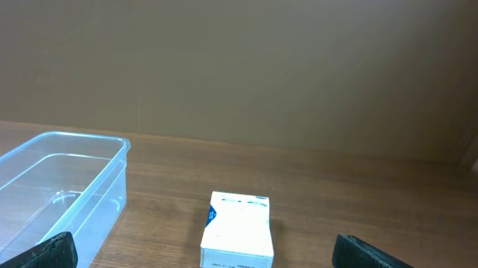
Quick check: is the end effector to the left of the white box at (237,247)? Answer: Yep
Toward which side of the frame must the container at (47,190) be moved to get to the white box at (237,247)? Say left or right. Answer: Right
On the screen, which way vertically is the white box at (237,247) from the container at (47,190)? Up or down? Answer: Down
